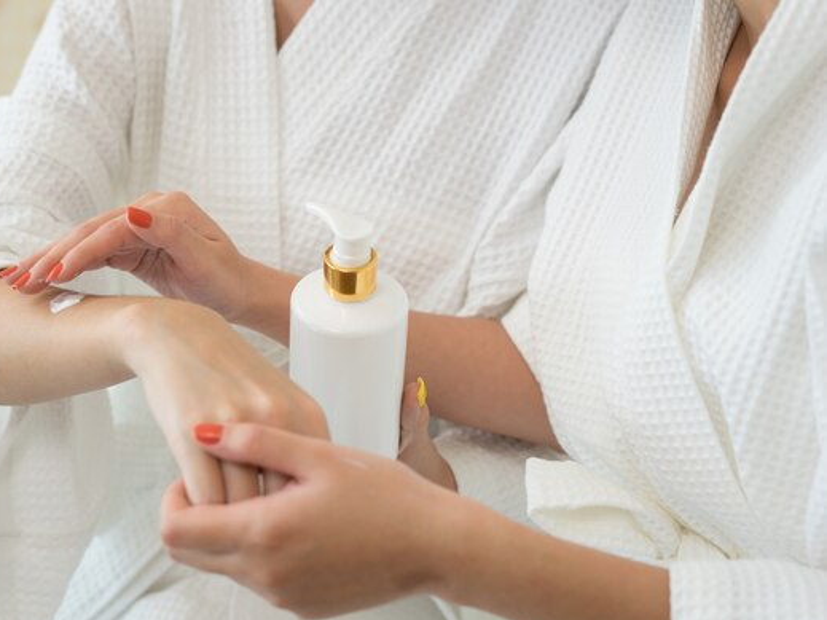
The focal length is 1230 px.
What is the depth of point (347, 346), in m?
0.841
